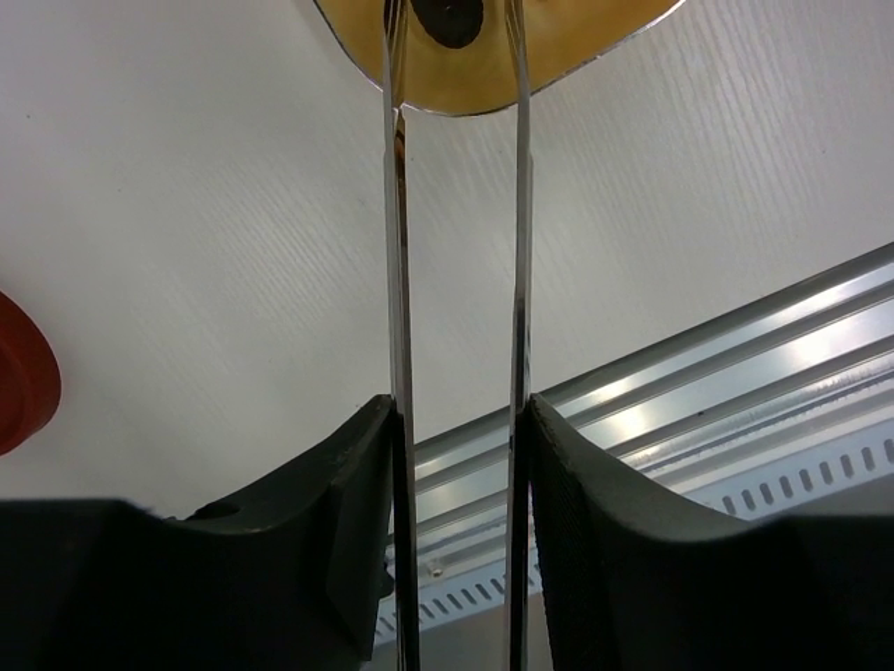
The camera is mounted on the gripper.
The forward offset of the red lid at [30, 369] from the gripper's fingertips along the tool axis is 8.3 cm.
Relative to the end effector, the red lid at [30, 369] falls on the left.
